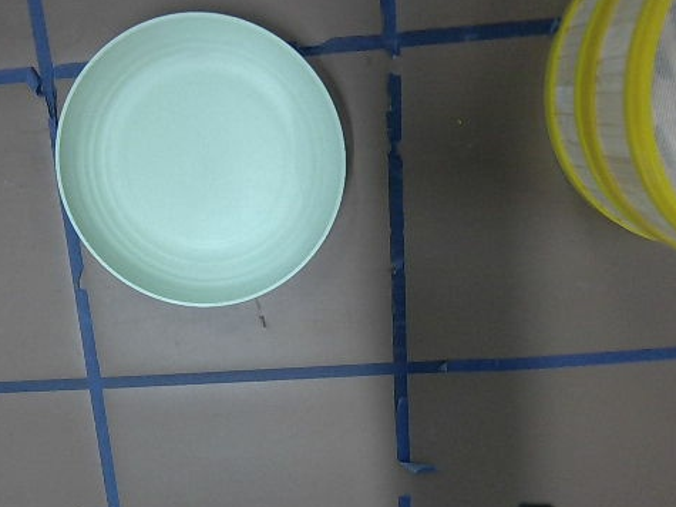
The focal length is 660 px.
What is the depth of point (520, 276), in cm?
48.6
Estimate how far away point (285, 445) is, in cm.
53.6
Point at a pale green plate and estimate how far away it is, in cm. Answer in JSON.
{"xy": [202, 158], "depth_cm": 47.5}
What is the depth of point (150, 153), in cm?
47.5
